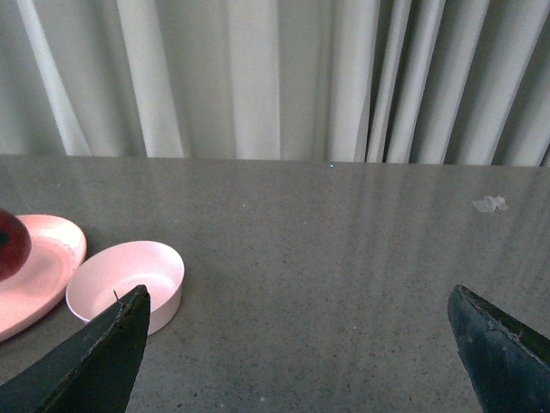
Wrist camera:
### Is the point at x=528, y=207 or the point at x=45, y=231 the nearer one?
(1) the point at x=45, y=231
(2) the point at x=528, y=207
1

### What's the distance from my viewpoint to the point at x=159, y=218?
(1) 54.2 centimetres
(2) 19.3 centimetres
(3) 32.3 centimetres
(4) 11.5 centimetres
1

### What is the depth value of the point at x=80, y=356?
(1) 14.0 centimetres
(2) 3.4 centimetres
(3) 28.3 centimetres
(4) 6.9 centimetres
4

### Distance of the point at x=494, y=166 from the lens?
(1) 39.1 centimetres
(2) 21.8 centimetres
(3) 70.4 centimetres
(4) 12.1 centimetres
3

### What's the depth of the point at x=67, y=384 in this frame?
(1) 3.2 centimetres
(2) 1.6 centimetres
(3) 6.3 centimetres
3

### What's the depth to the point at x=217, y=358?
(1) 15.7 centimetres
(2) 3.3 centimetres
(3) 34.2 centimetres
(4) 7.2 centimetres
3

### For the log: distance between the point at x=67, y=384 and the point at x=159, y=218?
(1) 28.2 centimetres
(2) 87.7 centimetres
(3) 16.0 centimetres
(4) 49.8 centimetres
4

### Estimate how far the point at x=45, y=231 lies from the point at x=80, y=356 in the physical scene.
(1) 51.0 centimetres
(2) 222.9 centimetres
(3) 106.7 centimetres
1

